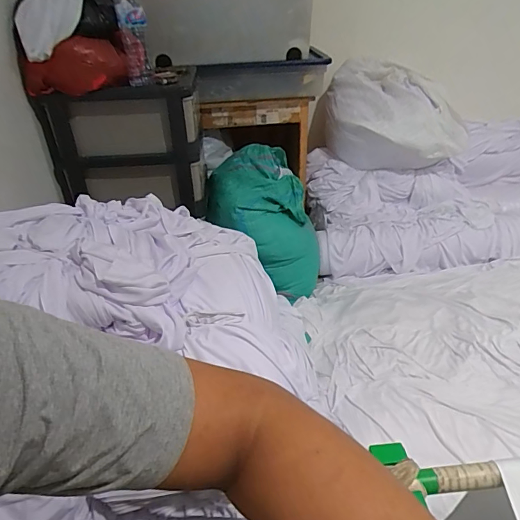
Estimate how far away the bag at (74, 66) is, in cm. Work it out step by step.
Opposite edges: (24, 84), (123, 52)
Physical size ~ 32.2 cm
Apparent size = sqrt((123 - 24)**2 + (84 - 52)**2) = 104 px
Focal length ~ 420 px
Depth = focal length * physical size / apparent size = 420 * 32.2 / 104 = 130.0 cm
